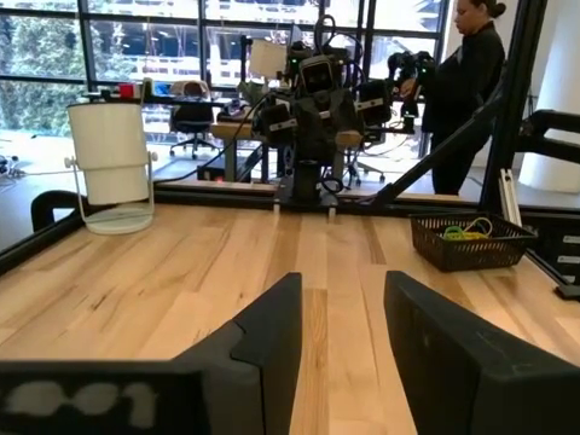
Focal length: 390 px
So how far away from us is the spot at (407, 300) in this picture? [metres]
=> 0.086m
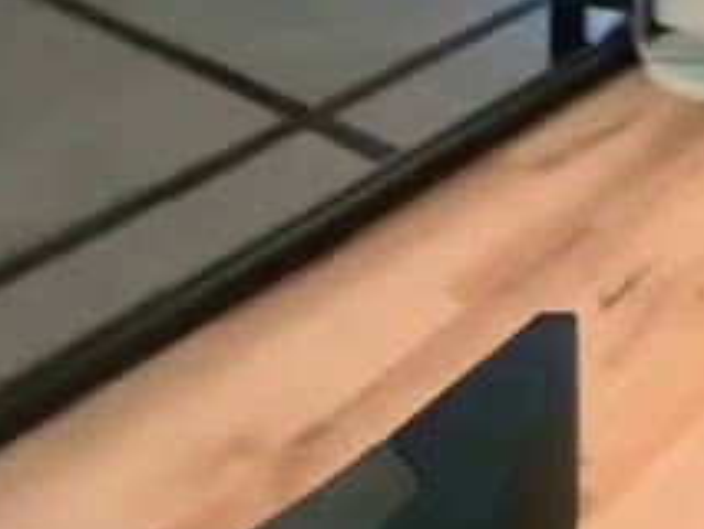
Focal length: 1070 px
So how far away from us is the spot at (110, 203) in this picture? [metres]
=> 2.250m
